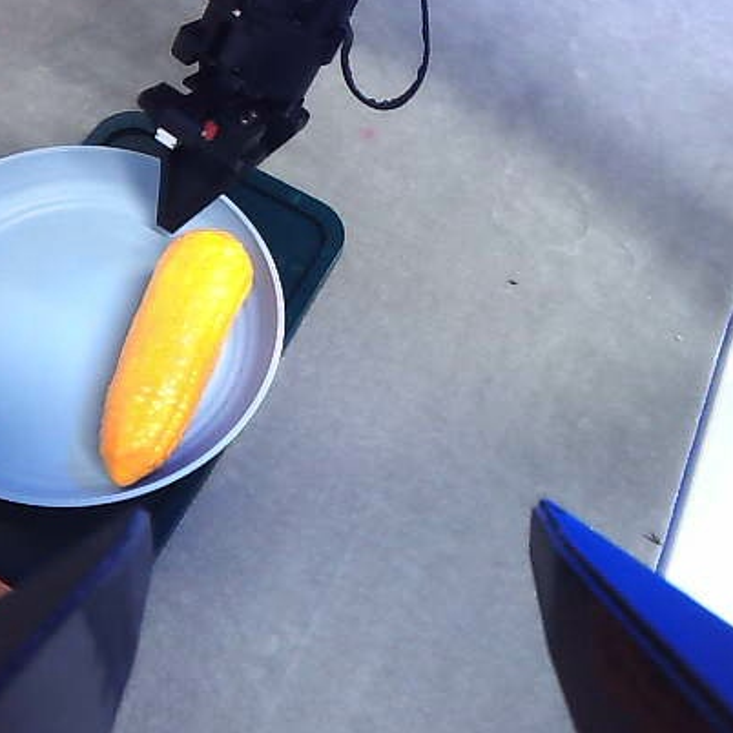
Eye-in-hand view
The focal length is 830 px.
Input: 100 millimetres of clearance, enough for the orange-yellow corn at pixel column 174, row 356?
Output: Yes.
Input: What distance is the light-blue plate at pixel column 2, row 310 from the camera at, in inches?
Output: 17.4 inches.
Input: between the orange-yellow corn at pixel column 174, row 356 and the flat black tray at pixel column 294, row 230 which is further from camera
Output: The flat black tray.
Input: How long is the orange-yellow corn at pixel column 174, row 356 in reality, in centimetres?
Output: 14.4 centimetres.
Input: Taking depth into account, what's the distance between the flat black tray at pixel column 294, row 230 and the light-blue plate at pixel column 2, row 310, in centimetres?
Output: 16.7 centimetres.
